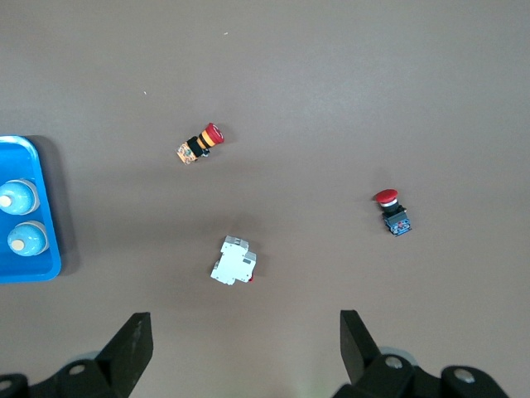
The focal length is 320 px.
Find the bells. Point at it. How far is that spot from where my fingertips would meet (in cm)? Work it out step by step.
Where the fingertips would meet: at (245, 317), depth ≈ 16.4 cm
Bells: at (17, 199), depth ≈ 54.4 cm
Ahead = object depth - fingertip depth = 54.4 - 16.4 = 38.0 cm
Right of the fingertips ≈ -41.6 cm
Down from the fingertips ≈ -6.1 cm
Straight-line distance = sqrt(ahead^2 + right^2 + down^2) = sqrt(38.0^2 + (-41.6)^2 + (-6.1)^2) = 56.7 cm
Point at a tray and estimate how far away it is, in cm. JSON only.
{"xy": [34, 270], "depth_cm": 59.7}
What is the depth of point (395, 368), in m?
0.101
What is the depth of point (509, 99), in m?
0.536
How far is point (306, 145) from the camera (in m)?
0.558
